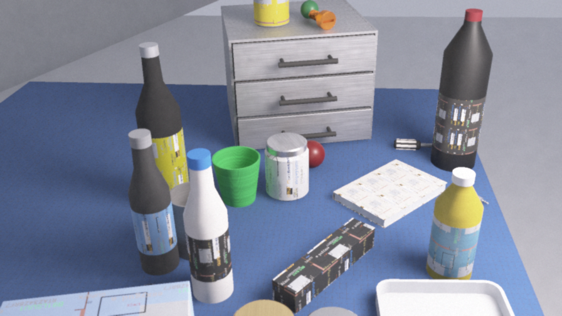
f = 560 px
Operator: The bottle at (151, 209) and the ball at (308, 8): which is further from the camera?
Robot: The ball.
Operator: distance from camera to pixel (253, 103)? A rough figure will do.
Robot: About 1.15 meters.
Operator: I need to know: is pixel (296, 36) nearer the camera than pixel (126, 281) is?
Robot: Nope.
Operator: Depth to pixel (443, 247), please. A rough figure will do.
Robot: About 0.80 meters.
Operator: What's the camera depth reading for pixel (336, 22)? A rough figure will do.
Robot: About 1.18 meters.
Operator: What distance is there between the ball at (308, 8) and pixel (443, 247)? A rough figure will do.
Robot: About 0.61 meters.
